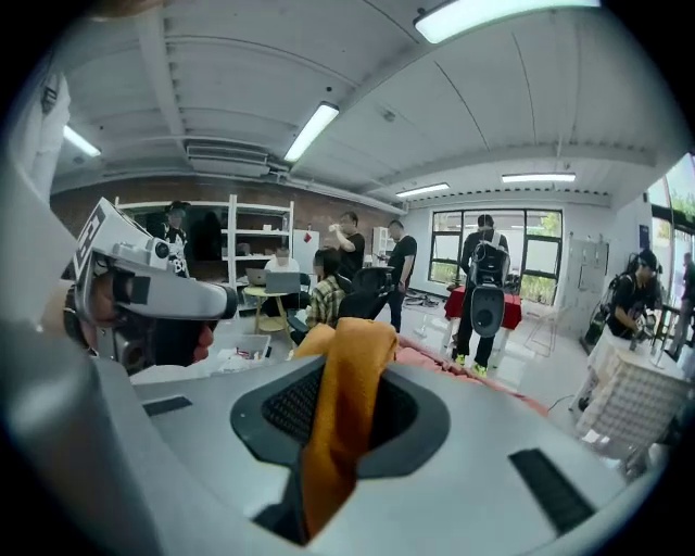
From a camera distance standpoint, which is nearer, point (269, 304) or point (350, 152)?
point (269, 304)

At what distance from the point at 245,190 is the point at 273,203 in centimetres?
60.4

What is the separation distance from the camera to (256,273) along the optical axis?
169.4 cm

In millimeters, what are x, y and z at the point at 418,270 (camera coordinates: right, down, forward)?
(2248, -136, 4977)

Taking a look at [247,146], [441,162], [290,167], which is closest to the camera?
[247,146]

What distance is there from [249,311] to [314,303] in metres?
2.27

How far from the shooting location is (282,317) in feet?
5.65

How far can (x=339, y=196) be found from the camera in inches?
143.90

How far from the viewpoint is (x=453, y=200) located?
381.7cm

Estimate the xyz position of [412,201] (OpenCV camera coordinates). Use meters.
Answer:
(2.054, -2.371, 4.804)

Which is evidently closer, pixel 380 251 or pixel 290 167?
pixel 290 167

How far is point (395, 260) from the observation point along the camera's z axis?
6.413 feet

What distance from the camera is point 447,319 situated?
1887 millimetres

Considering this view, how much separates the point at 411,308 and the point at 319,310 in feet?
9.22

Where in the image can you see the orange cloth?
(336,425)

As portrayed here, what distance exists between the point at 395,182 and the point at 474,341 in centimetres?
327.8

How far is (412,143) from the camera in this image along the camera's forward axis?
2025 mm

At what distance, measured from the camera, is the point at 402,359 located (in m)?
0.52
